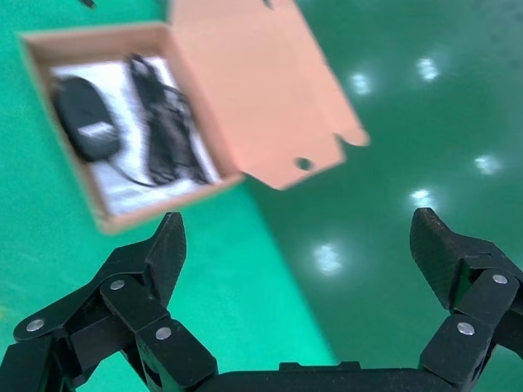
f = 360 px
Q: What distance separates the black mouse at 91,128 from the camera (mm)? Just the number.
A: 428
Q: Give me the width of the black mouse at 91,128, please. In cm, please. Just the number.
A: 5.4
